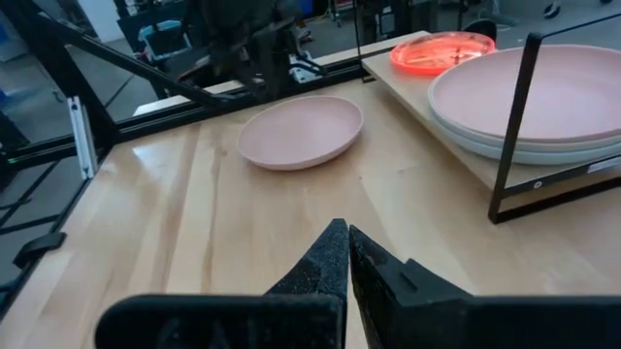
Report the point-to-point distance between point column 261, row 166 and point column 134, row 101. Report lengths in millimeters. A rough figure will do. 3306
Report the point-to-point distance between point column 230, row 288 and point column 601, row 102. Report lengths in millimeters. A rough figure will do. 395
Report the point-to-point distance between point column 166, row 259 and point column 232, row 98. Report lengths in millimeters. A rough figure will do. 360
Which object, point column 166, row 259 or point column 261, row 166, has more distance to the camera? point column 261, row 166
Is point column 230, row 288 in excess of 690 mm from the lens? No
Estimate the camera's range to point column 601, row 102. Report lengths in millimeters. A rough figure will do. 295
what depth is point column 134, row 101 at
Report lengths in millimeters. A rough figure will do. 3153
Looking at this photo, is point column 232, row 98 farther from the camera than point column 563, row 201? Yes
